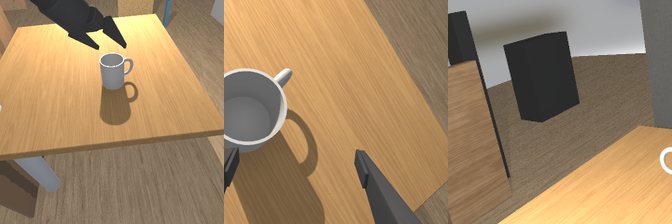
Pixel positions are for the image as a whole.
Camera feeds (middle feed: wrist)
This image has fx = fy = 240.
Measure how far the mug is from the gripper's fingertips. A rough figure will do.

approximately 177 mm

